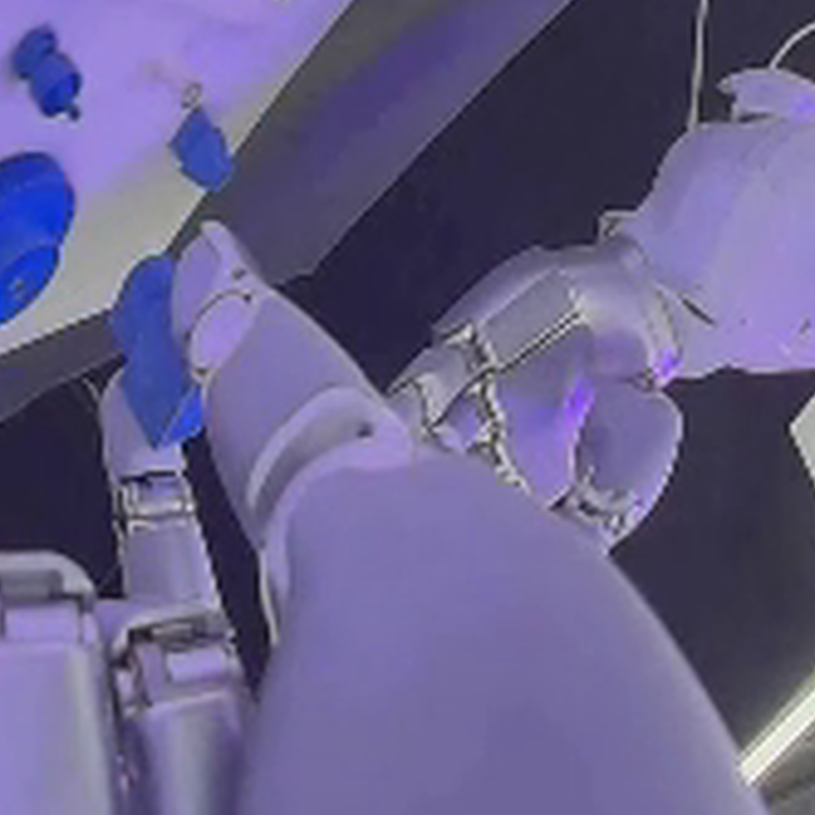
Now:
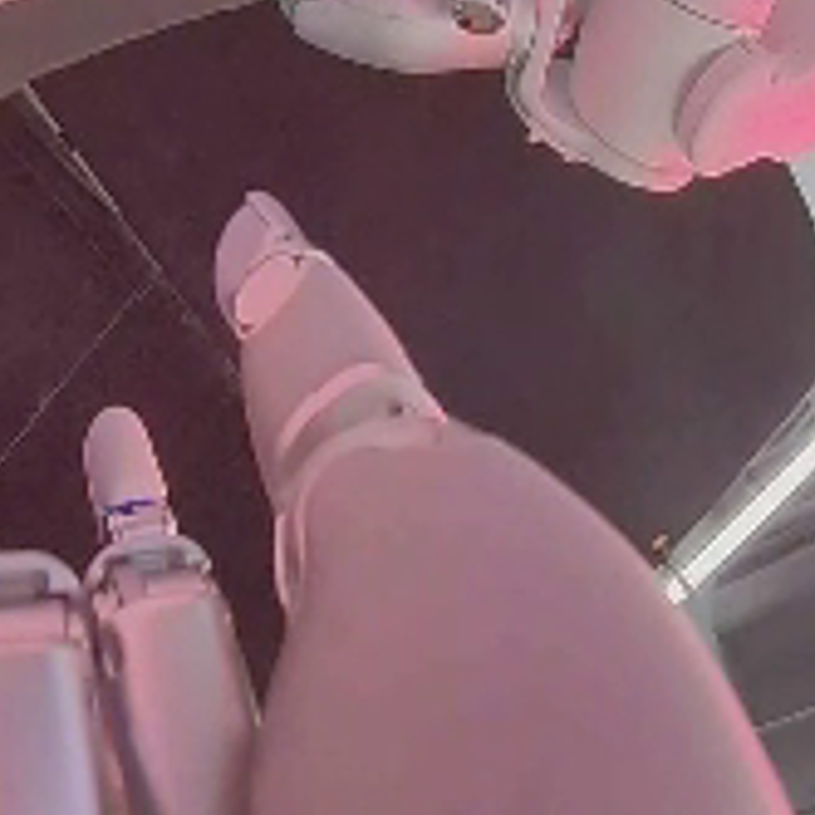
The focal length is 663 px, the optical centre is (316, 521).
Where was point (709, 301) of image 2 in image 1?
[717, 588]
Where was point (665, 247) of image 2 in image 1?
[675, 535]
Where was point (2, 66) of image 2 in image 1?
[7, 393]
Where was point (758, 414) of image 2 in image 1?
[761, 698]
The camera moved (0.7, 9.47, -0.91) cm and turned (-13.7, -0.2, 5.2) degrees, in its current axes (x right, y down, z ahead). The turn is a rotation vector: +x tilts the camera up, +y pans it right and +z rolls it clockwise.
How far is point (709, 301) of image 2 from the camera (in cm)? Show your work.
Same point in image 1: (717, 588)
Lens distortion: too large to triangulate
Estimated depth ≈ 102.4 cm
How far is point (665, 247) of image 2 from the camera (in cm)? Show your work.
Same point in image 1: (675, 535)
Lens distortion: too large to triangulate
Estimated depth ≈ 100.0 cm
